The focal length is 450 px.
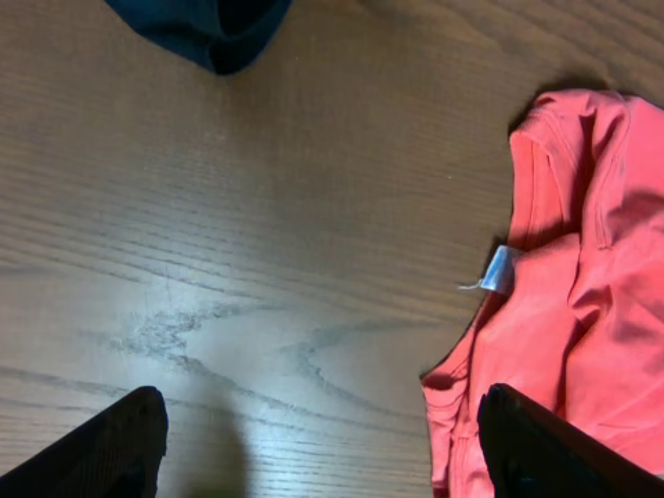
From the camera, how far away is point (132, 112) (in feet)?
0.812

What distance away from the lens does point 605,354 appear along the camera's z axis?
0.308m

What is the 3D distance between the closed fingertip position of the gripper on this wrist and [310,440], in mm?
241

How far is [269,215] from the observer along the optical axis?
27.5cm

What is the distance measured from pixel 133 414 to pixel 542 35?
313 mm

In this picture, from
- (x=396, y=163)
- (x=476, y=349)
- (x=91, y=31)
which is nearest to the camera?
(x=91, y=31)

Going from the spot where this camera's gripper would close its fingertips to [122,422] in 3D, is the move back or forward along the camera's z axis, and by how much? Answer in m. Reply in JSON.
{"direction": "back", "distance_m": 0.017}

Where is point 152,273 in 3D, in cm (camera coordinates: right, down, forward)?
(-10.8, 1.5, 26.8)

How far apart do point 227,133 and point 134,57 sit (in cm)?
6.3

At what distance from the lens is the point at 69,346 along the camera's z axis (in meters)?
0.267

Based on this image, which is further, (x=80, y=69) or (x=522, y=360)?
(x=522, y=360)

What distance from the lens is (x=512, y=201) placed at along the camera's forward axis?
0.306 meters

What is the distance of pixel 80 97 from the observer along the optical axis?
241mm

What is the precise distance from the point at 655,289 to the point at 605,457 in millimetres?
313

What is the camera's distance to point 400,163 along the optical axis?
0.934ft

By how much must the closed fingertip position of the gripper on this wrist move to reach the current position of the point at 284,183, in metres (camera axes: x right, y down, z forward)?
(-0.026, -0.074, 0.178)

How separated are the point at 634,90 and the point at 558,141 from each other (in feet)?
0.223

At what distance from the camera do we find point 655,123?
1.007 ft

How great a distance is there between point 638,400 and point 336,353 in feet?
0.785

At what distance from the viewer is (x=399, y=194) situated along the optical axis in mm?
289

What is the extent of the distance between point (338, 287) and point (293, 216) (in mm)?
55

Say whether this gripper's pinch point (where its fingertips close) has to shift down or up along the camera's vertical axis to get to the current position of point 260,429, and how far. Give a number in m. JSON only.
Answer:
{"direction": "down", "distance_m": 0.089}

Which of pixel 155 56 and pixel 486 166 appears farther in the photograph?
pixel 486 166

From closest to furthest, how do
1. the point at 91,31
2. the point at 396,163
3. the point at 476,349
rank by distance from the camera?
the point at 91,31 → the point at 396,163 → the point at 476,349

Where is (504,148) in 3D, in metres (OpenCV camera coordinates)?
(0.113, -0.066, 0.296)

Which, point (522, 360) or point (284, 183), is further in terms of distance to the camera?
point (522, 360)

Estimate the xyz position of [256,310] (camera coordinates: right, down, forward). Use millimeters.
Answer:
(-48, 39, 286)
